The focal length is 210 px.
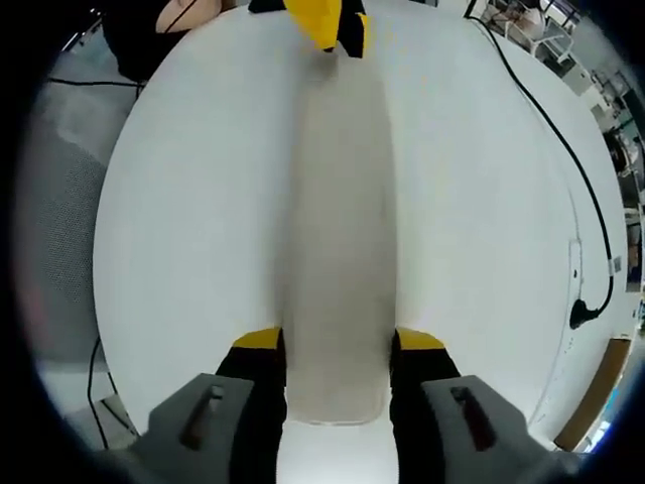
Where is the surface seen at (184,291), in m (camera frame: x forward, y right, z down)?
(0.127, -0.111, 0.042)

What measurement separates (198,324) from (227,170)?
11.6cm

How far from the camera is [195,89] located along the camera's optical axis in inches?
6.08

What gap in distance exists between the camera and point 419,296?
0.125 meters

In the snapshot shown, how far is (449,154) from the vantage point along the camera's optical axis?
13.8 cm

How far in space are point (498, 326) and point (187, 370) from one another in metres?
0.254

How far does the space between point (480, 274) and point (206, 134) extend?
0.245 m

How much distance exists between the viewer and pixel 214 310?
125 mm

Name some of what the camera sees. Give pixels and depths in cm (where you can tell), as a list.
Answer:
- black cable [571, 153]
- long pale beige cutlery case [341, 252]: 13.3 cm
- round white table [181, 202]: 13.6 cm
- plug [579, 315]

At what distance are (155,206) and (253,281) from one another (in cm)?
11.8

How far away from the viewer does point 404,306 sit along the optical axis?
125mm

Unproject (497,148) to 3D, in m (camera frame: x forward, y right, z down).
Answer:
(0.140, 0.151, -0.080)

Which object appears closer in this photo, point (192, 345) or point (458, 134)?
point (192, 345)

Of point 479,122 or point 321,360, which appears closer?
point 321,360

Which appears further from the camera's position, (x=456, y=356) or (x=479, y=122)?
(x=479, y=122)

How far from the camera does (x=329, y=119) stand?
0.142m

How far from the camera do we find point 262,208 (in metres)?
0.133

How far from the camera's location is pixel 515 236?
0.424ft
